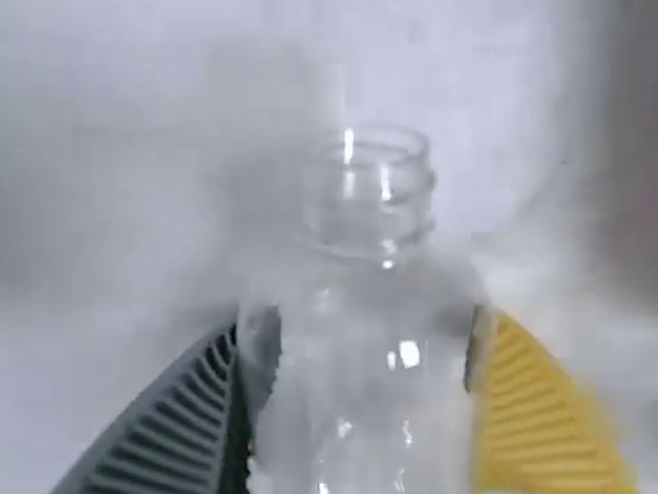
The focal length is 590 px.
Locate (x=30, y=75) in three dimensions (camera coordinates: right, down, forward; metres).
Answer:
(-0.053, -0.031, 0.107)

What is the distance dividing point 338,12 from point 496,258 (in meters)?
0.06

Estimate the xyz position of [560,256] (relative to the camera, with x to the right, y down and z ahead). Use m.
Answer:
(0.047, 0.002, 0.118)

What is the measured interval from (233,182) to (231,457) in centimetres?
5.1

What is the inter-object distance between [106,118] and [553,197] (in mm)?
85

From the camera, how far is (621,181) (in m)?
0.11

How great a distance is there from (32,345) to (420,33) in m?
0.10

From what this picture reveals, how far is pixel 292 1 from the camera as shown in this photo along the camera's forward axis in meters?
0.10

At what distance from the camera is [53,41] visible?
4.12 inches

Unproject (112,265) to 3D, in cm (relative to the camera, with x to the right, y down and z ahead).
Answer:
(-4.5, 0.4, 12.4)

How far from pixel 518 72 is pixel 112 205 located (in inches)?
3.17

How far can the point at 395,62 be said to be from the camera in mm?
103

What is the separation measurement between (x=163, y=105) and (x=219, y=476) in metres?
0.07

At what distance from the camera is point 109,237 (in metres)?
0.12

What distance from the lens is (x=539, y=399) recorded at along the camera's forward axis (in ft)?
0.37

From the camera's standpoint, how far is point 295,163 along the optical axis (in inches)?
4.47

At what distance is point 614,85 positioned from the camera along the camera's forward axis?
0.10 m

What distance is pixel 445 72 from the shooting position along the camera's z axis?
4.06 inches
